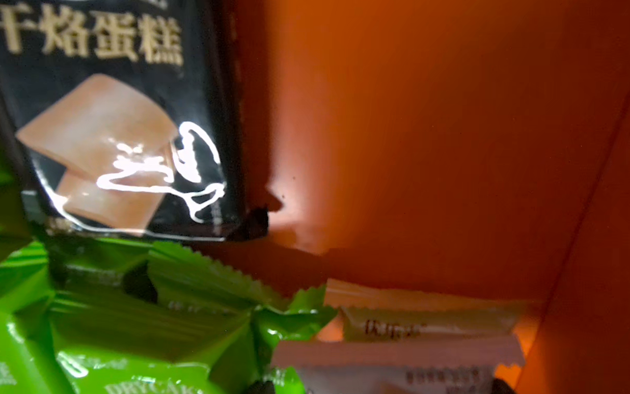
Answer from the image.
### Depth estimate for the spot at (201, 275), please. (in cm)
9.9 centimeters.

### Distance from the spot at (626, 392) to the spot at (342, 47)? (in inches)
3.6 inches.

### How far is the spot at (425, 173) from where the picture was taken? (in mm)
88 millimeters.

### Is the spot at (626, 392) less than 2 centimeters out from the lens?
No.

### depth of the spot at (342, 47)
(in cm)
8.1 centimeters.

